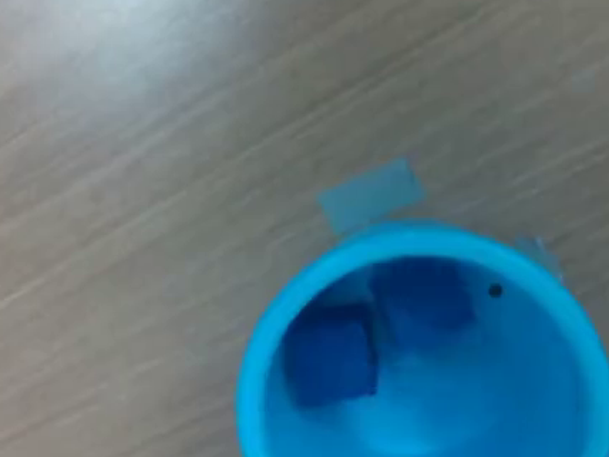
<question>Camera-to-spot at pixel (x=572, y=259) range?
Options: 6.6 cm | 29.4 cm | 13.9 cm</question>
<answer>29.4 cm</answer>
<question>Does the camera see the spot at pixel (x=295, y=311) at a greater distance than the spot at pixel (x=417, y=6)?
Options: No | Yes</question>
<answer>No</answer>
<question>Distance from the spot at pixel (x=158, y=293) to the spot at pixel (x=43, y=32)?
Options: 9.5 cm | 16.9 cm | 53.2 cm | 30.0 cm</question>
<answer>9.5 cm</answer>
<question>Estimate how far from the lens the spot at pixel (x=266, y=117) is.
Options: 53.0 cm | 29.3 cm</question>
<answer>29.3 cm</answer>
